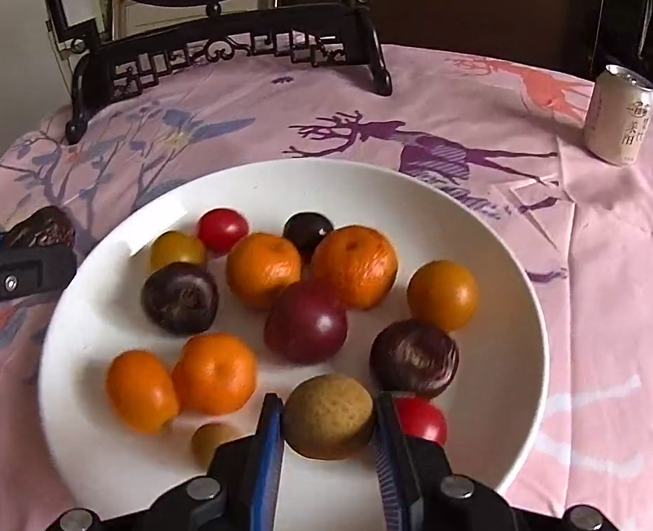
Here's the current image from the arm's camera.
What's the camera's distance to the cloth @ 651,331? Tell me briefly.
I'd estimate 21.2 cm.
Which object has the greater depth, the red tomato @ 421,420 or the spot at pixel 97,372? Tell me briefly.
The spot at pixel 97,372 is deeper.
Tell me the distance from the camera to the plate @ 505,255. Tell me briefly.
It's about 22.0 cm away.
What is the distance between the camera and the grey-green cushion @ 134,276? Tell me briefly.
I can't spot any grey-green cushion.
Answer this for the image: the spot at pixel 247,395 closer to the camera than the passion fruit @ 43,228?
Nope.
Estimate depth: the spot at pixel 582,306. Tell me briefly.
The spot at pixel 582,306 sits about 23.1 cm away.
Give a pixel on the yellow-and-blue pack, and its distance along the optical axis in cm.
I can't spot any yellow-and-blue pack.
